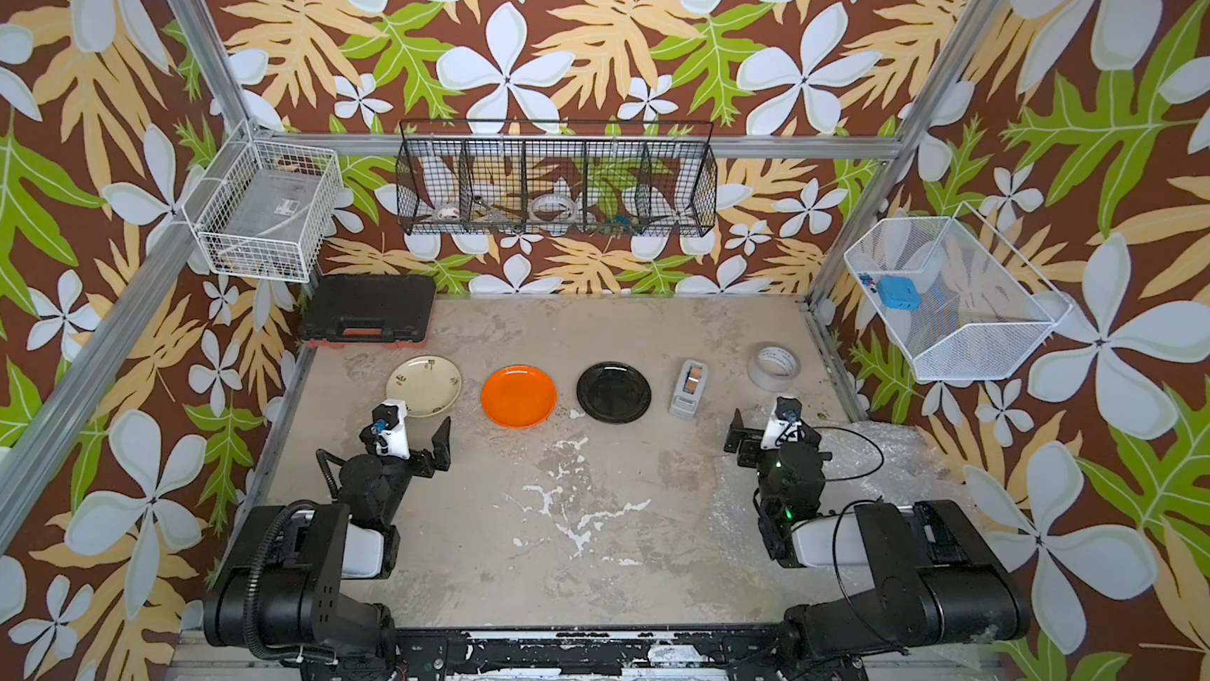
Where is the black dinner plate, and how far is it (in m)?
(615, 384), 1.042 m
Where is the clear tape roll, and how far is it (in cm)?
(773, 369), 109.8 cm
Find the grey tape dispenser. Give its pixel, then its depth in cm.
(690, 384), 101.7 cm
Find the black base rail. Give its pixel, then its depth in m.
(460, 661), 0.765 m
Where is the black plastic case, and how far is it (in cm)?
(389, 301), 120.2 cm
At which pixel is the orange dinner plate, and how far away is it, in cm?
(510, 394), 106.5 cm
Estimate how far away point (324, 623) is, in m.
0.462
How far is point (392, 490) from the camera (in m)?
0.761
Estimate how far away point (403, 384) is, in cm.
105.9
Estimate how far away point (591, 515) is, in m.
0.903
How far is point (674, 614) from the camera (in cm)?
80.0
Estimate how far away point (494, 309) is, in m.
1.212
